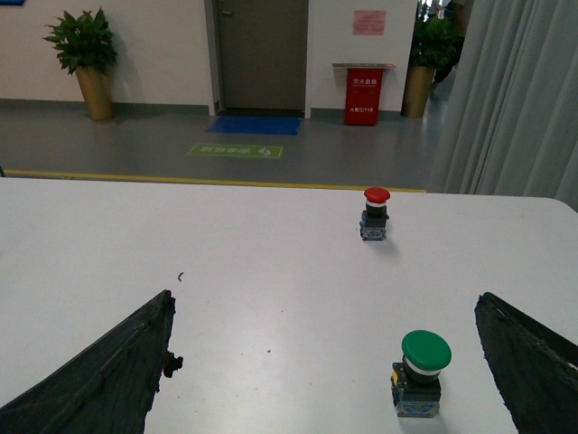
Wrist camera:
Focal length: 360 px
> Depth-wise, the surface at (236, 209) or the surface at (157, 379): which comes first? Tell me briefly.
The surface at (157, 379), by the look of it.
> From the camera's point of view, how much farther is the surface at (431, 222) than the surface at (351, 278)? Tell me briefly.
4.8 inches.
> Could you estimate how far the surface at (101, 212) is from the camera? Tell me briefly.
The camera is 23.9 inches from the surface at (101, 212).
